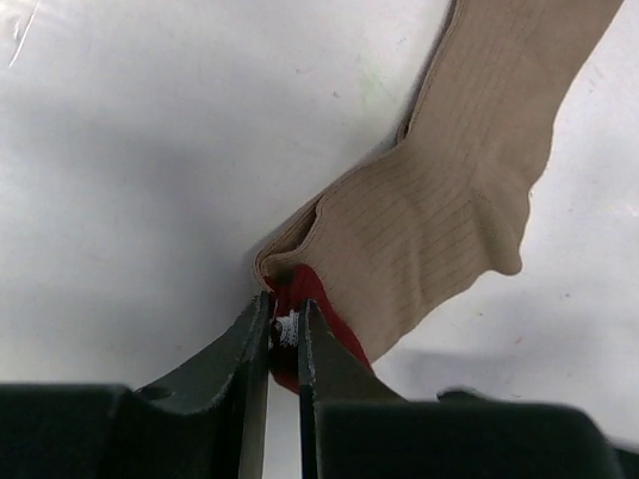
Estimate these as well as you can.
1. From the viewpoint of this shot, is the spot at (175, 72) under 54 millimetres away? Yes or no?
no
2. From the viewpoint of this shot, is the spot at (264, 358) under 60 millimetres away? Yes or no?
no
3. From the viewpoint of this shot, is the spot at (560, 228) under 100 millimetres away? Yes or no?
no
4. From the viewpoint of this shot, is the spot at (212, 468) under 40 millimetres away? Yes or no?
no
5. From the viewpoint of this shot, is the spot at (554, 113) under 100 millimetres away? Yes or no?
no
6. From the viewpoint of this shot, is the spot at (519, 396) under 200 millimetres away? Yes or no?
no
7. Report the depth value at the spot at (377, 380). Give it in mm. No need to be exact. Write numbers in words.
eighty-four millimetres
